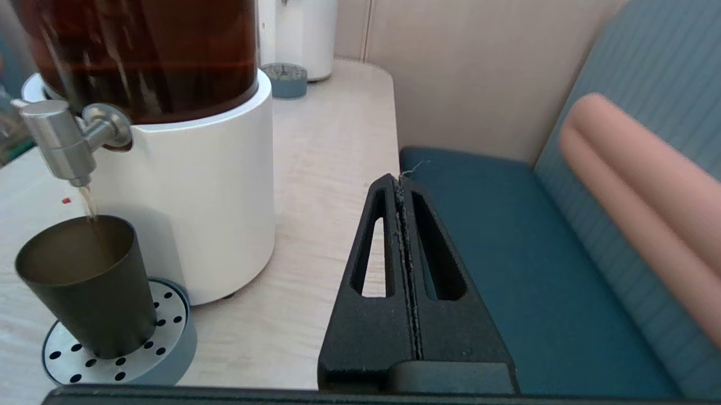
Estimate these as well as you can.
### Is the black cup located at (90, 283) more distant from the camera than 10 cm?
Yes

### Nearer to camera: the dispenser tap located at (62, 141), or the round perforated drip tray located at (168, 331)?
The dispenser tap

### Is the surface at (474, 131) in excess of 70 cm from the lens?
Yes

